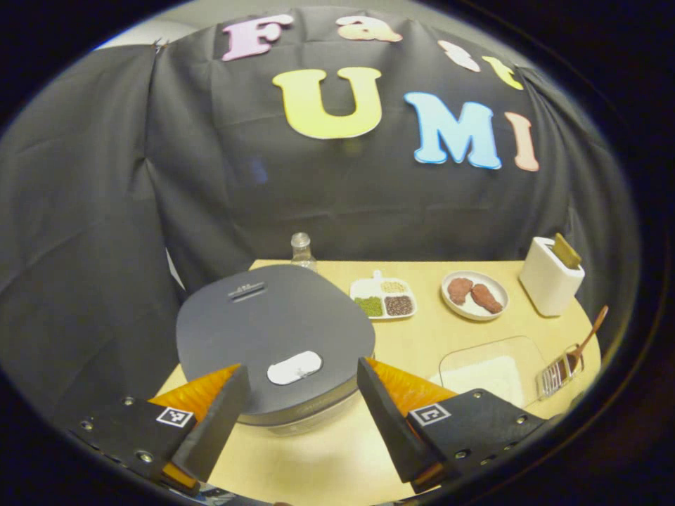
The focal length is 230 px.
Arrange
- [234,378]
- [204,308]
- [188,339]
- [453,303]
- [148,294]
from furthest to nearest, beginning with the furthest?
[148,294] > [453,303] > [204,308] > [188,339] > [234,378]

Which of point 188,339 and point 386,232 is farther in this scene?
point 386,232

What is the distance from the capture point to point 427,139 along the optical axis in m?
0.61

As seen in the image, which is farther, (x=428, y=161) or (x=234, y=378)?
(x=428, y=161)

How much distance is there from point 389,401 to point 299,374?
122mm

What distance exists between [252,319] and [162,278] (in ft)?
2.20

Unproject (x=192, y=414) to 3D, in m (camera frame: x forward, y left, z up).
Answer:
(0.060, 0.063, -0.087)

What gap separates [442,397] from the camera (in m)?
0.08

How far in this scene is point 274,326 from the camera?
9.47 inches

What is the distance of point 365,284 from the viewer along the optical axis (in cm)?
63.3

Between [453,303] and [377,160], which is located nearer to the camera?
[453,303]

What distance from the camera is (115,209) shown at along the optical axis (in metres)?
0.45

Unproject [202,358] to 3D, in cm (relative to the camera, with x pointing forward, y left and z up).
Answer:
(18.9, 14.5, -13.5)

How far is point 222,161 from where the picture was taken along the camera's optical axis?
625mm

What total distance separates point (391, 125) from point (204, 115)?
0.63m

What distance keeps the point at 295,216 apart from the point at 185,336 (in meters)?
0.58

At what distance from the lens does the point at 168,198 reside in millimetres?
616

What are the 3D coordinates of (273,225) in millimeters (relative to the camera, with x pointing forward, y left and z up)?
(749, 218, 108)

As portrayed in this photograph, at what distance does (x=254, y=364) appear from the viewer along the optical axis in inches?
7.51

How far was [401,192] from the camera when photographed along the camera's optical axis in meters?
0.70

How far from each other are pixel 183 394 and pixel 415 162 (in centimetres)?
79.3

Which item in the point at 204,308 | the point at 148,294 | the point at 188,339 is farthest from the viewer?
the point at 148,294

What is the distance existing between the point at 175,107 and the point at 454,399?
99.5 centimetres
